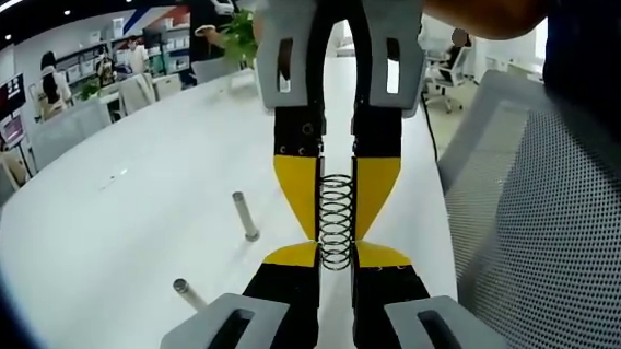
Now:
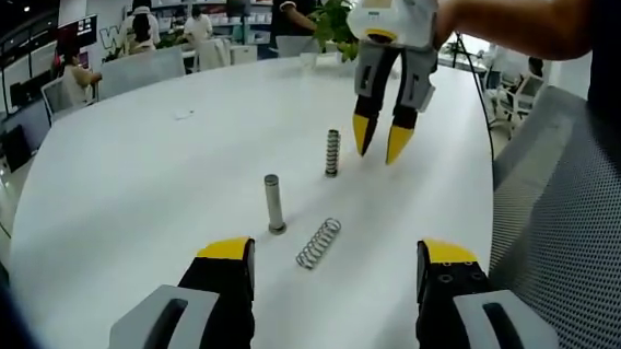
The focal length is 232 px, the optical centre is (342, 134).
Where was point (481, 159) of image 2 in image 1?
[422, 162]
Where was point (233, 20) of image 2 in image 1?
[152, 50]
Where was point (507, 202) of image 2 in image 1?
[461, 207]
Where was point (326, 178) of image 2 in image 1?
[250, 238]
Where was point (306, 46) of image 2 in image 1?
[222, 67]
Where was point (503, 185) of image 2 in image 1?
[454, 187]
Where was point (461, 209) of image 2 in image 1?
[410, 237]
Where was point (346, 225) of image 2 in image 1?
hidden
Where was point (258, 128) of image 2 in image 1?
[175, 184]
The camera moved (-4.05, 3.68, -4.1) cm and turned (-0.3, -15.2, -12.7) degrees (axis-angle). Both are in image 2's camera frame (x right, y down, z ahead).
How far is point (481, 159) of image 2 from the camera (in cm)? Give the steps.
Same point in image 1: (422, 162)
Lens distortion: too large to triangulate
Estimated depth ~ 34.7 cm
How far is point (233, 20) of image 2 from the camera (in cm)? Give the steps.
Same point in image 1: (152, 50)
Lens distortion: too large to triangulate
Estimated depth ~ 331.2 cm
